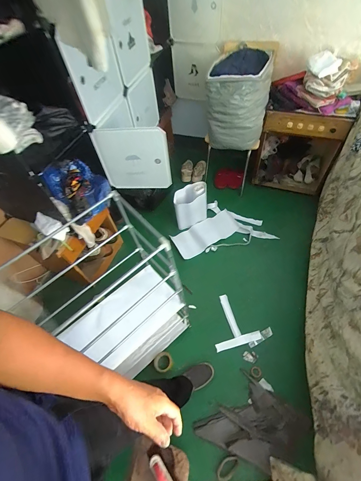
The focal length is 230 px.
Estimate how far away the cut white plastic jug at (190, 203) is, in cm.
165.6
